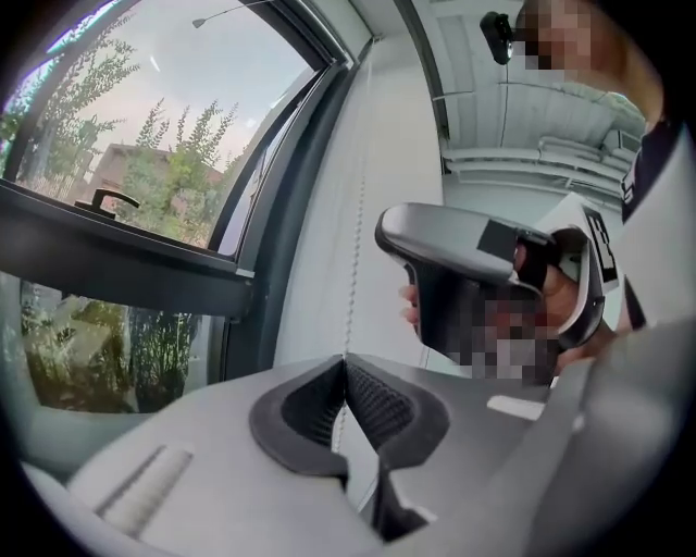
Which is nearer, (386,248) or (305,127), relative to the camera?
(386,248)

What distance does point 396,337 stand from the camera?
6.68 inches

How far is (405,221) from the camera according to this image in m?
0.087

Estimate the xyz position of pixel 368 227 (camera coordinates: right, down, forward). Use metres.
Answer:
(0.033, -0.064, 0.218)

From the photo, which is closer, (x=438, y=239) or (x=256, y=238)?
(x=438, y=239)

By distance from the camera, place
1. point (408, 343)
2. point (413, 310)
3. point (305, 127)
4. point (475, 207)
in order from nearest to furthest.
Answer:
point (413, 310) < point (408, 343) < point (305, 127) < point (475, 207)

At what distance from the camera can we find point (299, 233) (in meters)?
0.290

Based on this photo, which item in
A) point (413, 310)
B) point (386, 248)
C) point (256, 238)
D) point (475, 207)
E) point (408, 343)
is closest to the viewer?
point (386, 248)

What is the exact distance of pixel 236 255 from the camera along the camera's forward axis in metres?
0.242

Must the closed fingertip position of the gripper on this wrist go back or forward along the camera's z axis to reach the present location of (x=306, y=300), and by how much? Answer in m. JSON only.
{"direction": "forward", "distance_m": 0.142}

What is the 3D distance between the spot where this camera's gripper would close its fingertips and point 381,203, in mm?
189

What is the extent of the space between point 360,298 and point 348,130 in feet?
1.185

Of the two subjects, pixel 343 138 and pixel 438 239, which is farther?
pixel 343 138

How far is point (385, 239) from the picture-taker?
0.311 feet

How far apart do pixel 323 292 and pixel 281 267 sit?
0.090 m

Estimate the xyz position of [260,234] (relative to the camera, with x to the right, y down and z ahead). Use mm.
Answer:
(-145, -70, 262)

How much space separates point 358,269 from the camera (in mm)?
214

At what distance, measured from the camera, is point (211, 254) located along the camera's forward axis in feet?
0.688

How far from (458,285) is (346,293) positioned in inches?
5.58

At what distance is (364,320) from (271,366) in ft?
0.650

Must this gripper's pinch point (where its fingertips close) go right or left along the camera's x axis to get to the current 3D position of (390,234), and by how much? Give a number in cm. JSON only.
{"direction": "right", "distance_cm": 1.9}

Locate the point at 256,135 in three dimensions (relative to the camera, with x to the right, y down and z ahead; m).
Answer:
(-0.248, -0.395, 0.346)

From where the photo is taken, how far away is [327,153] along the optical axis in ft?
1.007

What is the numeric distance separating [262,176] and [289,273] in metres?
0.194

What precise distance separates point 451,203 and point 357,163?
1792 mm

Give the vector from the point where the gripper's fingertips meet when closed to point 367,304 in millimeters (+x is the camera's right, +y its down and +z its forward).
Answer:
(20, -18, 87)

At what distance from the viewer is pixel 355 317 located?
0.664 feet
